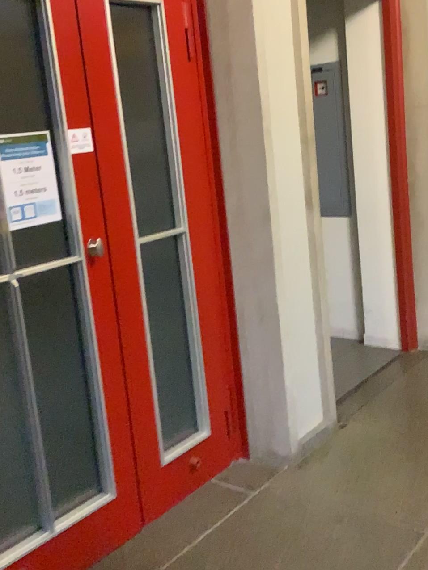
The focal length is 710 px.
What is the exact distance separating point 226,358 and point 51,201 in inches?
42.5

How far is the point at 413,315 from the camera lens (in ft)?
14.3

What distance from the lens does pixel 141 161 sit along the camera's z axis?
308 cm

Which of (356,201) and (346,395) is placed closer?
(346,395)

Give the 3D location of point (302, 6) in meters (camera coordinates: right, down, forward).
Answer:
(0.51, -1.60, 3.96)

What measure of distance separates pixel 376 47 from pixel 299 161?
1.33 metres

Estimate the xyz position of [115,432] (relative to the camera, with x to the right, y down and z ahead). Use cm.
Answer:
(-35, 53, 260)

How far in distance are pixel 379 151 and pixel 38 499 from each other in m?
2.73

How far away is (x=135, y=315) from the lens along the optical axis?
2557 millimetres

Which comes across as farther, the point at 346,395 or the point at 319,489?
the point at 346,395

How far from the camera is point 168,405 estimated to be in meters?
2.97

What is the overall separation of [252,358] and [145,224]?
0.76 metres

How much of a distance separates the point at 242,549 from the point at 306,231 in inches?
52.1

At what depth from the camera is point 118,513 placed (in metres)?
2.65

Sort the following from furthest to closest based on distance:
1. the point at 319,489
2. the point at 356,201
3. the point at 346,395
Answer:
1. the point at 356,201
2. the point at 346,395
3. the point at 319,489

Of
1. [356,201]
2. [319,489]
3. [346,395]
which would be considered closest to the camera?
[319,489]

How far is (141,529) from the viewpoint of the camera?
8.91 ft

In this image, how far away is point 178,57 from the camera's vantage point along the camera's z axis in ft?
8.98

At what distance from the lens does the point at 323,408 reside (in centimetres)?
333

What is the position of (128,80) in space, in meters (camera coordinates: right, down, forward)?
(-0.33, -0.79, 2.72)

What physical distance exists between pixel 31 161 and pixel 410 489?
1884 mm

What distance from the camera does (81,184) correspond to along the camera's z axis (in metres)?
2.41
